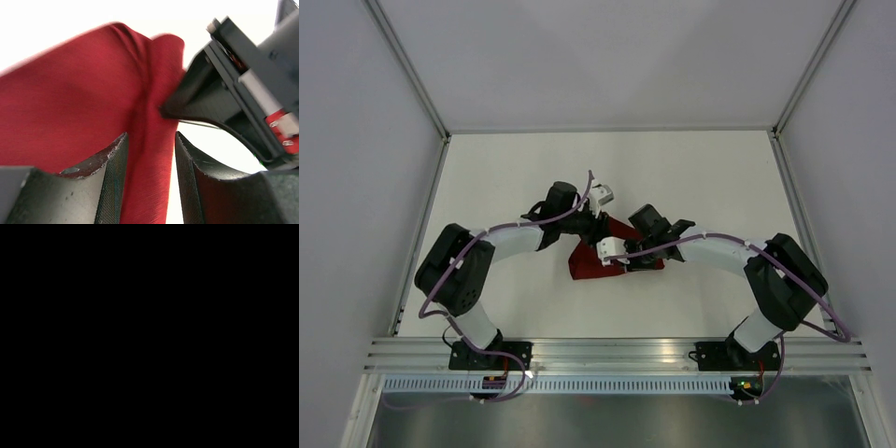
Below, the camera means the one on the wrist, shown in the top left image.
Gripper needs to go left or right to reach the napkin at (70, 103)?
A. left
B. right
A.

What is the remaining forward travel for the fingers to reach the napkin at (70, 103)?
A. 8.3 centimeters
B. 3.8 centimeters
B.

